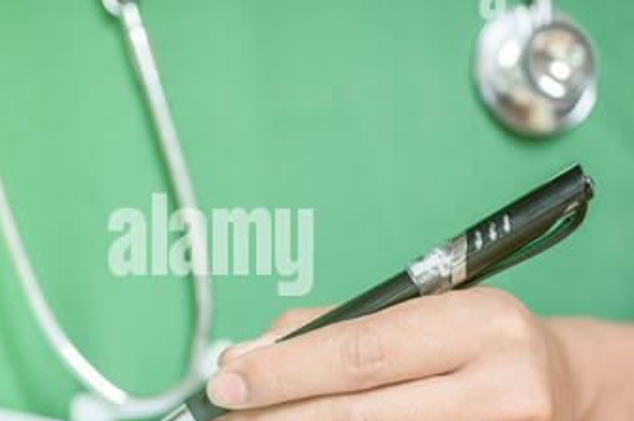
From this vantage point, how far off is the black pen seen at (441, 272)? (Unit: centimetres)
29.0 centimetres
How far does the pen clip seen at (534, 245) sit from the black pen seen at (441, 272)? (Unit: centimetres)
2.8 centimetres
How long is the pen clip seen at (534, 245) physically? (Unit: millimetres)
38 millimetres
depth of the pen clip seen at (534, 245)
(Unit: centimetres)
30.0 centimetres
